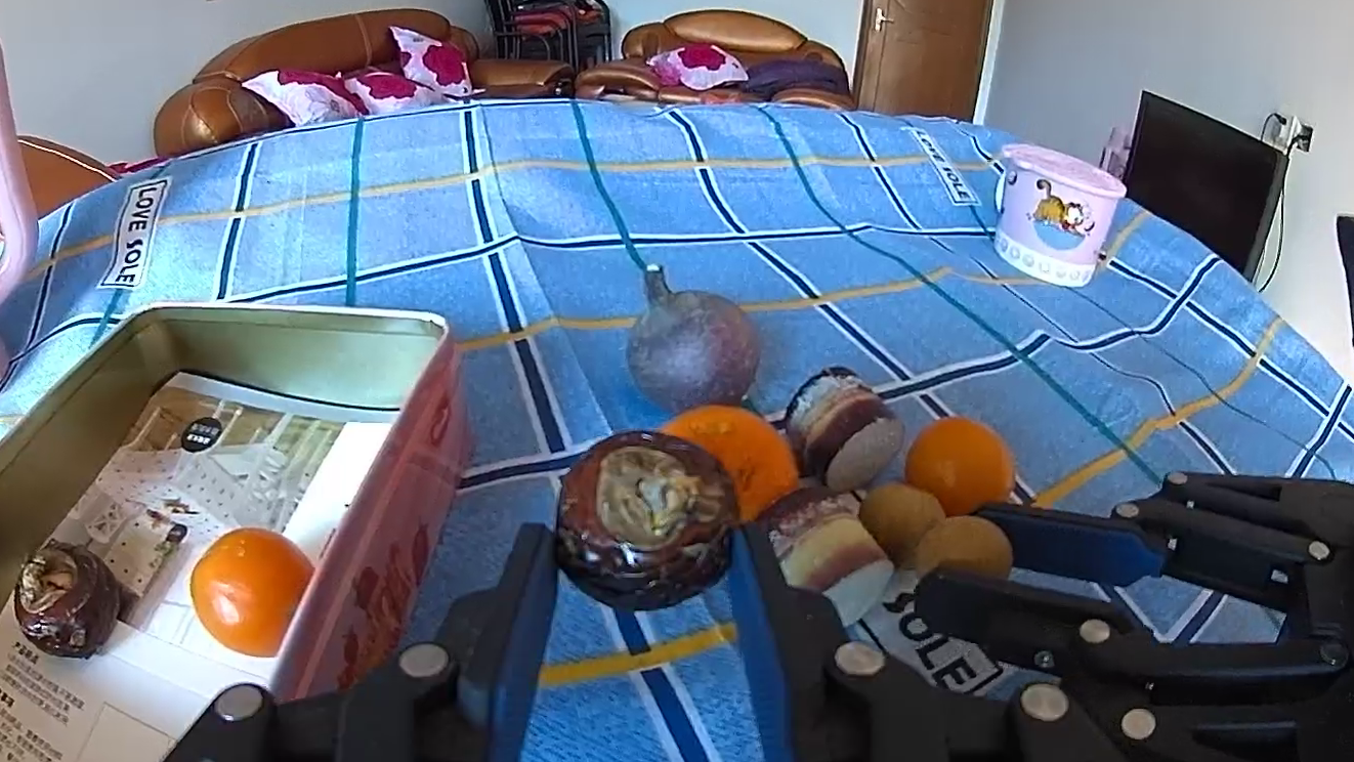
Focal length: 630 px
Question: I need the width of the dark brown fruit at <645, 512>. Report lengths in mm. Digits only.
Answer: 33

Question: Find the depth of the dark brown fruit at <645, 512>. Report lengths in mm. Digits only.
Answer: 112

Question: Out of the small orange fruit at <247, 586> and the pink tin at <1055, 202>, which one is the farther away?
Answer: pink tin

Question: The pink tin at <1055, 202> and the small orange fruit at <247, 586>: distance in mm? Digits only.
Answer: 477

